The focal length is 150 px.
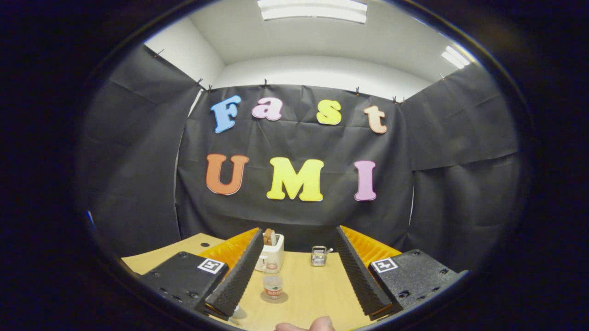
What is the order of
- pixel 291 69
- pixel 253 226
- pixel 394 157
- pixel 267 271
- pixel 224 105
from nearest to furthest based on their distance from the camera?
pixel 267 271
pixel 253 226
pixel 394 157
pixel 224 105
pixel 291 69

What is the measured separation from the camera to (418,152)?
855 millimetres

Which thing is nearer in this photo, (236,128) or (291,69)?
(236,128)

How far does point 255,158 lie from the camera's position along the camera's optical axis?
949 mm

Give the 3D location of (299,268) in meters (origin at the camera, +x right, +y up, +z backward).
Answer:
(0.004, -0.496, -0.541)

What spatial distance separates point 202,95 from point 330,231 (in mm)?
1764

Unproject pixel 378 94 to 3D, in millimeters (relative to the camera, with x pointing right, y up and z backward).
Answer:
(757, 839, -1098)

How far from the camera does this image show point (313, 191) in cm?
88.8

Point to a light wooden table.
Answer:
[317,294]

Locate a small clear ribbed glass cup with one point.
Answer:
[318, 256]

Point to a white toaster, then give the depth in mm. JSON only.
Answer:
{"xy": [271, 255], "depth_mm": 511}

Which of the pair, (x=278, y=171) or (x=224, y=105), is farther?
(x=224, y=105)

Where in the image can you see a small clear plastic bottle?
[273,284]

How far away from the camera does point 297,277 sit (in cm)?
46.4

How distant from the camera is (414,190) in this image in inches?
34.06

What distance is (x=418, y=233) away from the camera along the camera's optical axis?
0.713 m

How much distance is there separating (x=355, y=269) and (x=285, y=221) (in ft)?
2.680

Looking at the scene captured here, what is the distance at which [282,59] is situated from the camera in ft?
4.190

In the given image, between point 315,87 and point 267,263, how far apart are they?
1.401 m

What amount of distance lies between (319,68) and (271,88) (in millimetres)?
599

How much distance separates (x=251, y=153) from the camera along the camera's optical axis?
3.141 feet
